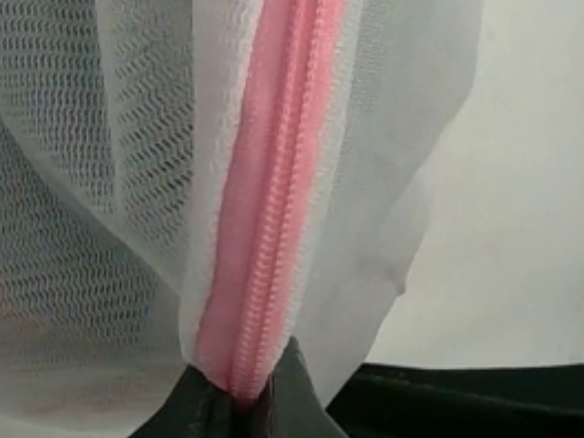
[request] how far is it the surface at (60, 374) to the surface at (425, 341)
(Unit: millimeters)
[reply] The distance is about 333 millimeters.
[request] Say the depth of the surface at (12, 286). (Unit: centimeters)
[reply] 16.0 centimeters or so.
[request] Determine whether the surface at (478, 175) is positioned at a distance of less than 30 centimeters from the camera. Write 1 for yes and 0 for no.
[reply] 0
